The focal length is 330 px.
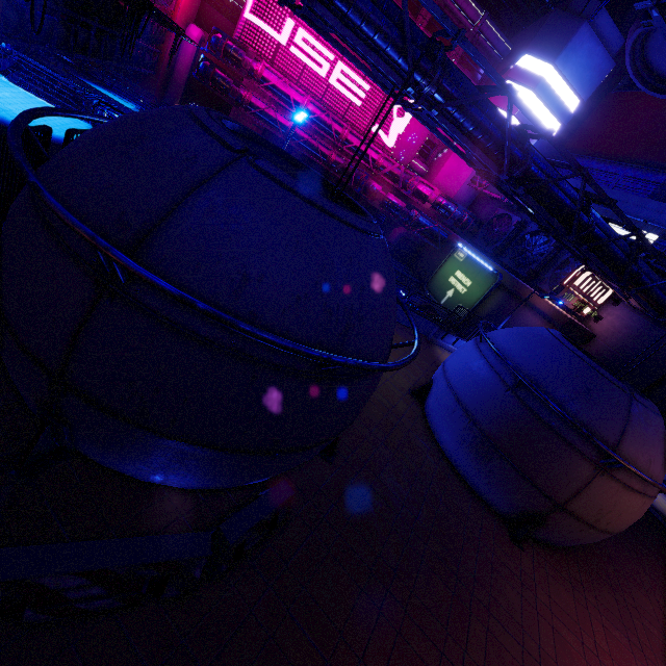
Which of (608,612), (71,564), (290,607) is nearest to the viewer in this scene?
(71,564)

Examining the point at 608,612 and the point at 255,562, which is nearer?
the point at 255,562

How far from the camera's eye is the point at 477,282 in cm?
2947

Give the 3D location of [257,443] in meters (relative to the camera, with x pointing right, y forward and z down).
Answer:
(-1.12, 4.96, 1.65)

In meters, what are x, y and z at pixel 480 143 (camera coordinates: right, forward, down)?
(5.55, 12.56, -7.16)

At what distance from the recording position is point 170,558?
418cm

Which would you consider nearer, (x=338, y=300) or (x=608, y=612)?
(x=338, y=300)

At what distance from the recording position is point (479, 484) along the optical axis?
10.5 meters

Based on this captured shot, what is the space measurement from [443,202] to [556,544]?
104ft

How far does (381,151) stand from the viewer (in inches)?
1485

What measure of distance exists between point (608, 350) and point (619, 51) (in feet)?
126

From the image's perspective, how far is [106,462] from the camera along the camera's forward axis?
5105 millimetres

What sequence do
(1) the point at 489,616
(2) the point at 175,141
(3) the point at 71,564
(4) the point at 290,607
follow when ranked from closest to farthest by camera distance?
(3) the point at 71,564 → (2) the point at 175,141 → (4) the point at 290,607 → (1) the point at 489,616

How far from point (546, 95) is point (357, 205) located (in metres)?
41.2

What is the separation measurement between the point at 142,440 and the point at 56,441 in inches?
66.1

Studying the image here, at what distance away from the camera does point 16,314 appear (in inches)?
170

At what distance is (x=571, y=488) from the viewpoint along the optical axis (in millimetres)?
9148

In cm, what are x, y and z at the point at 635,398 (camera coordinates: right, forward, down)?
(877, 966, 189)

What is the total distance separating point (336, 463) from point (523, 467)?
18.2 ft

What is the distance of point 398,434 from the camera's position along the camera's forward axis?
10805 millimetres

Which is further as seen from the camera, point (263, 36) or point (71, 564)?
point (263, 36)

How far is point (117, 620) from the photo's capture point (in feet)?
13.6

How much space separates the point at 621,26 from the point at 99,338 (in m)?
57.4
